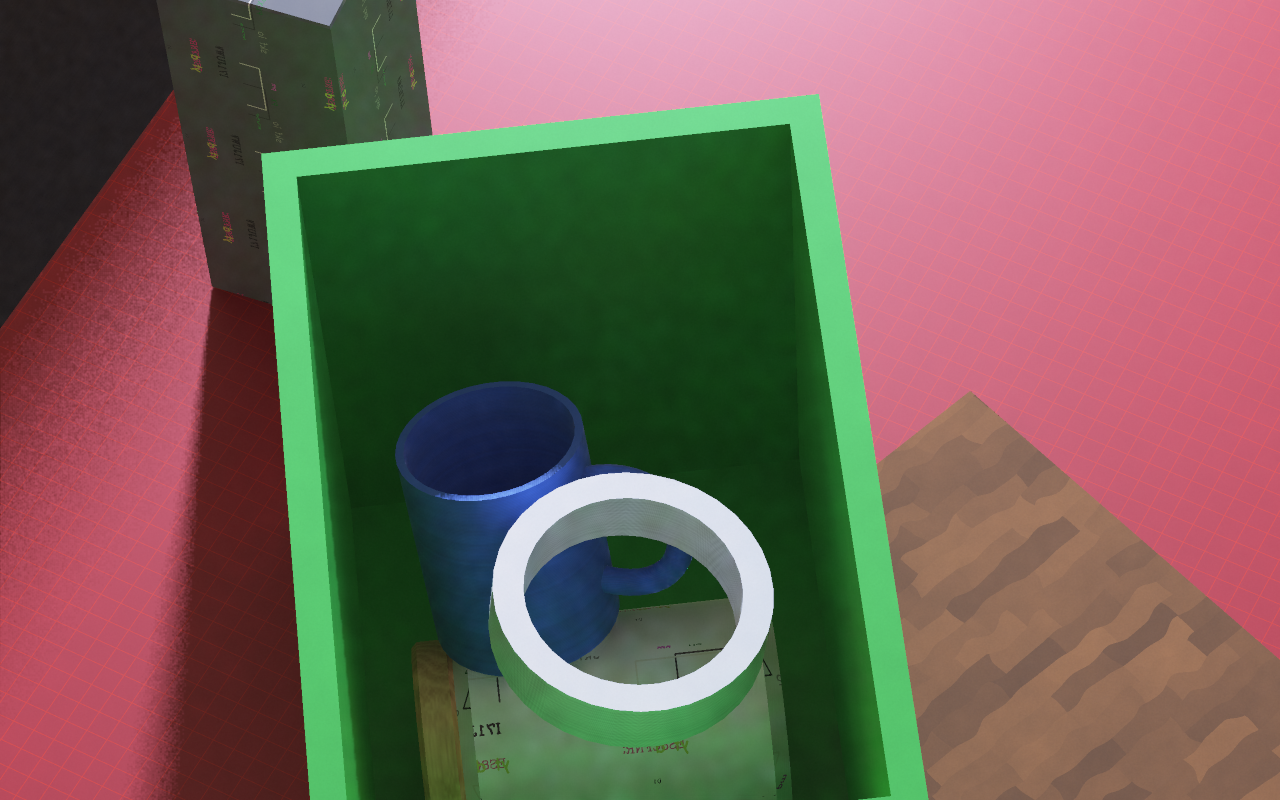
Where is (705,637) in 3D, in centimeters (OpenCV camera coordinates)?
(2.4, 8.6, 182.1)

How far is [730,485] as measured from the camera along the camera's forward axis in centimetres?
196.2

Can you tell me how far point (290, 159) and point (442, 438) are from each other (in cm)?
11.6

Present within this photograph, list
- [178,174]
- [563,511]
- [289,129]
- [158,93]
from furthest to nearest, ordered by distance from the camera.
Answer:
[158,93], [178,174], [289,129], [563,511]

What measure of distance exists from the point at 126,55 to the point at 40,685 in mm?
605

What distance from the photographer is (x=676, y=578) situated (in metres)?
1.797

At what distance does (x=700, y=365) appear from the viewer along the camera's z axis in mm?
1907

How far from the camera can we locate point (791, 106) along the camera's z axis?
5.880 feet

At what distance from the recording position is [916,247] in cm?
202.6

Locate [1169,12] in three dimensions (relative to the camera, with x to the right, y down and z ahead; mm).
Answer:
(220, -161, 2088)

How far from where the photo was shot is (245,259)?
6.569ft

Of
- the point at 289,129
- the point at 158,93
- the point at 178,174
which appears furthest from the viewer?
the point at 158,93

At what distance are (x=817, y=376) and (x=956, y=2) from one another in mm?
353

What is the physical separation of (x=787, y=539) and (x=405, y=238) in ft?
0.724

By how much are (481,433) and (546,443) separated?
2.4cm

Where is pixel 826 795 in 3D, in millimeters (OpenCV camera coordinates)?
(70, 148, 1883)

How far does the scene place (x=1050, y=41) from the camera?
6.831 ft

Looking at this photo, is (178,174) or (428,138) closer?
(428,138)

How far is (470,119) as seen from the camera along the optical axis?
207.2cm

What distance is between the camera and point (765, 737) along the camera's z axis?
1.808 m

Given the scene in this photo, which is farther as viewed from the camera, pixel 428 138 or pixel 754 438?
pixel 754 438

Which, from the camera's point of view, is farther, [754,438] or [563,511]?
[754,438]

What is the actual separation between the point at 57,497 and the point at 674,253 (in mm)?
290
